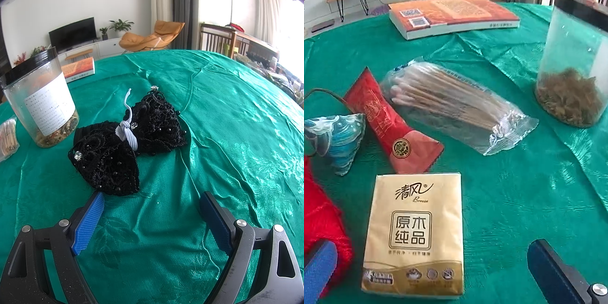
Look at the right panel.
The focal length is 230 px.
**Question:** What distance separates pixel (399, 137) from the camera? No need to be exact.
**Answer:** About 0.15 m

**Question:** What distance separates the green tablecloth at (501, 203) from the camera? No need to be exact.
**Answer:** About 0.15 m

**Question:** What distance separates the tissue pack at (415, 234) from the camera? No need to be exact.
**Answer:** About 0.11 m

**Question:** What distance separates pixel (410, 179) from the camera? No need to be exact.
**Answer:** About 0.13 m

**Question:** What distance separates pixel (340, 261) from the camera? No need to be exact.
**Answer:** About 0.10 m

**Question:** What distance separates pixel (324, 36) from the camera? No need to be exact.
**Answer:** About 0.35 m

